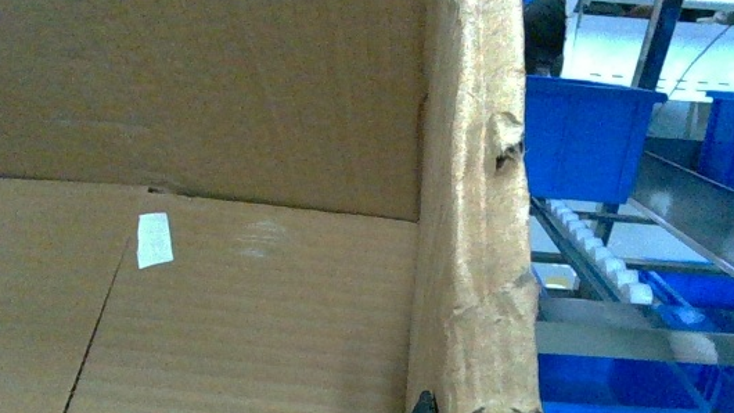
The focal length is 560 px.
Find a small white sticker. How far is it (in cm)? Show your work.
Location: (155, 240)
Opposite edges: (137, 242), (171, 237)
Size in pixels = √((171 − 137)² + (242 − 237)²) = 34 px
Actual size ≈ 1.8 cm
Distance = focal length × actual size ÷ size in pixels = 560 × 1.8 ÷ 34 = 29.6 cm
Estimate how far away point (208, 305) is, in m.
0.27
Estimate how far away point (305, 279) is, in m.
0.28
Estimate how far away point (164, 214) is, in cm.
29.7
